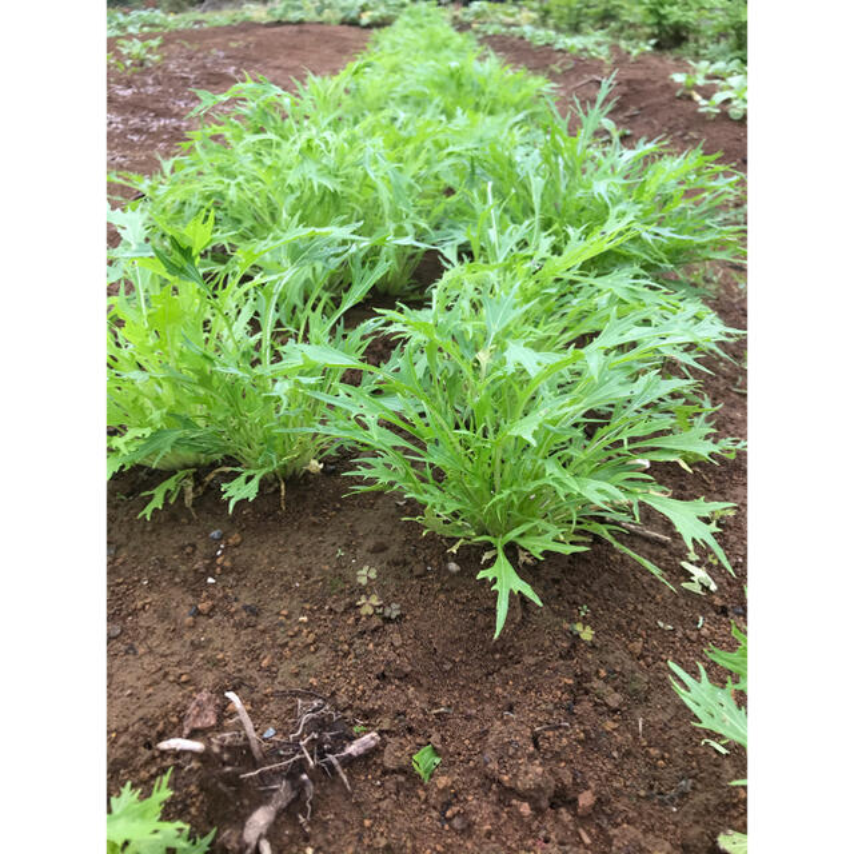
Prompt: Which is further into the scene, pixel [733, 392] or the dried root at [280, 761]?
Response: Pixel [733, 392].

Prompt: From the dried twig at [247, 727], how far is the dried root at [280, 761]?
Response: Around 3.7 centimetres.

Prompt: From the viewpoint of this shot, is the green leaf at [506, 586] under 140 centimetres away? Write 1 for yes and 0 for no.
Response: 1

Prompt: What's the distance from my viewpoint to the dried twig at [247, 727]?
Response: Around 72.0 centimetres.

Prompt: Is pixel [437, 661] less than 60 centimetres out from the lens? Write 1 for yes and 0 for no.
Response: 0

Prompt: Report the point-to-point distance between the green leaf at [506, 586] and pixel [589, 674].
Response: Around 11.0 centimetres.

